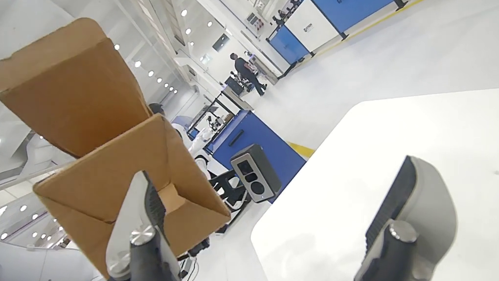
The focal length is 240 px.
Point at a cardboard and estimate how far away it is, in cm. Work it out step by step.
Pixel: (68, 84)
Edge pixels: (21, 119), (124, 60)
Apparent size = √((124 − 21)² + (119 − 60)²) = 119 px
Physical size ≈ 7.9 cm
Depth = focal length × physical size ÷ apparent size = 240 × 7.9 ÷ 119 = 15.9 cm
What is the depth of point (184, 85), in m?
5.829
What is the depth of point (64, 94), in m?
0.149
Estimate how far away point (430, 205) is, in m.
0.078
